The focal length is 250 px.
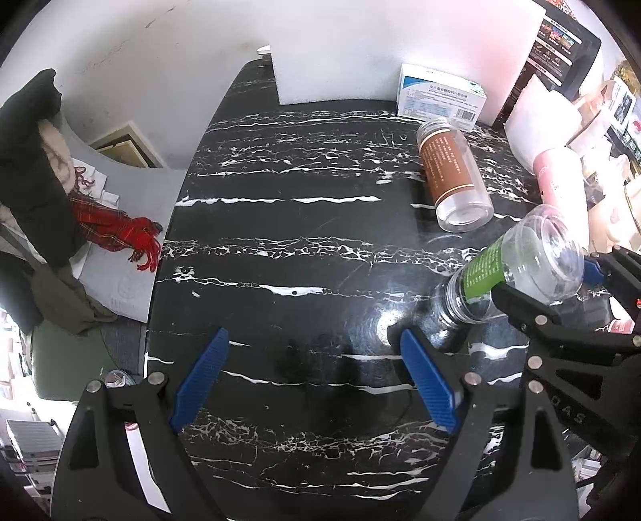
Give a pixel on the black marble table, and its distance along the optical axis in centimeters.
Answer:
[281, 261], 24.0 centimeters

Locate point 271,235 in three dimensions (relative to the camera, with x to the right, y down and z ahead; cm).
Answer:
(-4.6, -2.2, 25.1)

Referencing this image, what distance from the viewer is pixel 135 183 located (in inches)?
25.19

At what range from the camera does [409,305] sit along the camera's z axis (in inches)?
8.47

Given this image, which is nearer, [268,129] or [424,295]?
[424,295]

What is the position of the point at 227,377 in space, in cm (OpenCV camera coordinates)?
(-8.4, 11.4, 20.3)

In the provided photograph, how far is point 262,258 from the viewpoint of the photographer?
0.243 m

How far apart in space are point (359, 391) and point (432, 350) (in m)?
0.130

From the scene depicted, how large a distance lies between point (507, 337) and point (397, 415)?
14.1 centimetres

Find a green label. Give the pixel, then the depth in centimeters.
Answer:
(484, 272), 14.4 centimeters

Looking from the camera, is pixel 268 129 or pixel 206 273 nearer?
pixel 206 273

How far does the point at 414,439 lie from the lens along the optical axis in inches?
6.64

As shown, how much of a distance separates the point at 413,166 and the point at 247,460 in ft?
1.221

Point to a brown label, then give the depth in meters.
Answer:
(453, 176), 0.196 meters

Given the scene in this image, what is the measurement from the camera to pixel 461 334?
7.86 inches

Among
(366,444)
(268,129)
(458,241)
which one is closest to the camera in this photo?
(366,444)

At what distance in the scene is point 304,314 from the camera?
220mm

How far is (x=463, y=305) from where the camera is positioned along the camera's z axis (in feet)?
0.595

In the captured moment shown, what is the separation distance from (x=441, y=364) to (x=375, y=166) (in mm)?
245

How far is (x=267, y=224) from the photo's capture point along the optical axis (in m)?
0.256
